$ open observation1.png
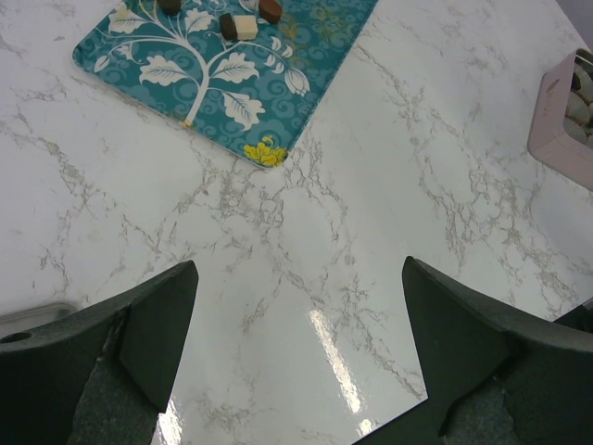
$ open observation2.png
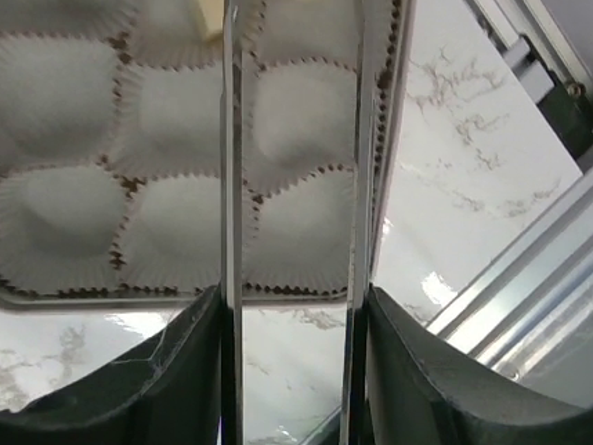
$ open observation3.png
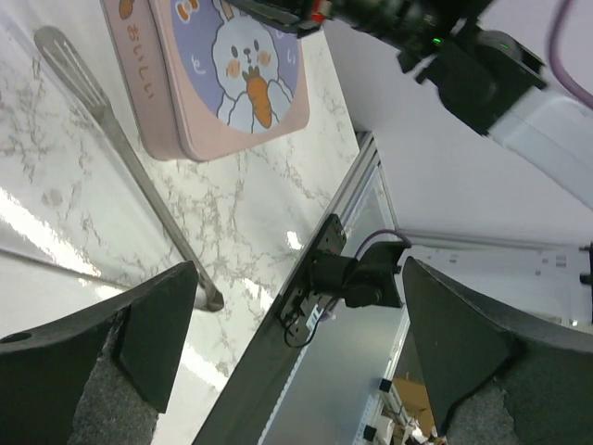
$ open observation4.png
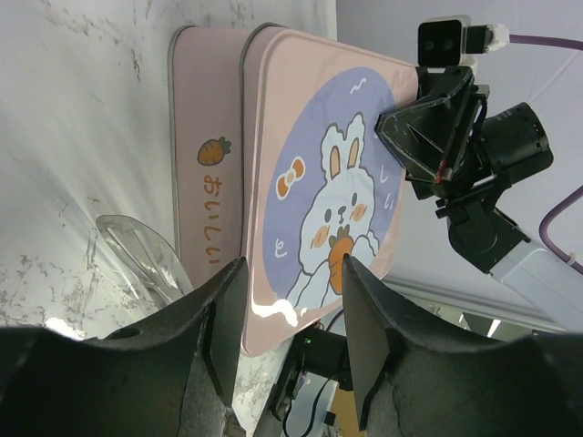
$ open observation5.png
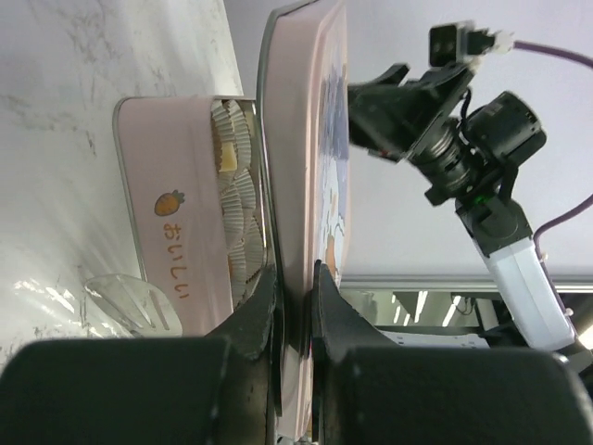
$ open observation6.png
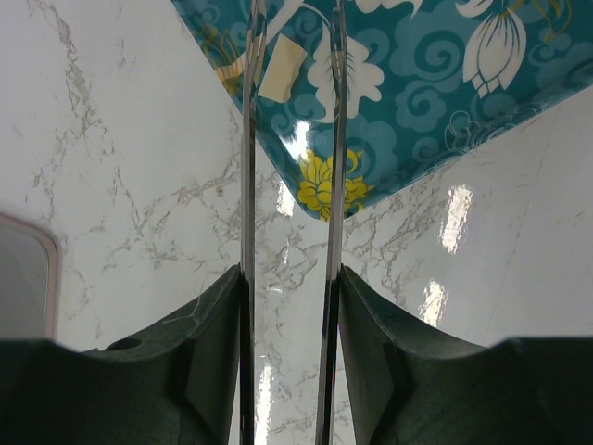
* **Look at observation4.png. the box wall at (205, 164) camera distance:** 19.0 cm
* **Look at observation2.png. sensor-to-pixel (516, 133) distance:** 32.1 cm
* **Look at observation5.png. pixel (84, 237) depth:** 18.3 cm
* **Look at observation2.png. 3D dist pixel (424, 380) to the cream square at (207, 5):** 19.1 cm
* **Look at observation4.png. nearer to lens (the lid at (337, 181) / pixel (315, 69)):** pixel (315, 69)
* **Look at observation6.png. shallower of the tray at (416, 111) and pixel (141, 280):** the tray at (416, 111)
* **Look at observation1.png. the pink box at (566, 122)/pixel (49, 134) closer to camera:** pixel (49, 134)
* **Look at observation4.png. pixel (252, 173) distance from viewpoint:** 16.7 cm
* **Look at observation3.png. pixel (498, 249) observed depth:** 76.4 cm
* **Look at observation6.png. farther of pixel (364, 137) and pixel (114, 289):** pixel (114, 289)
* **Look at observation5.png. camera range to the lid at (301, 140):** 10.5 cm
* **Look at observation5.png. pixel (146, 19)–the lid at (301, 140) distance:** 21.1 cm
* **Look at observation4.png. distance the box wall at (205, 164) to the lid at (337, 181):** 8.3 cm
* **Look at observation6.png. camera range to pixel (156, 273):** 29.6 cm
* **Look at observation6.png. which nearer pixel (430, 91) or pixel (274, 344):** pixel (430, 91)
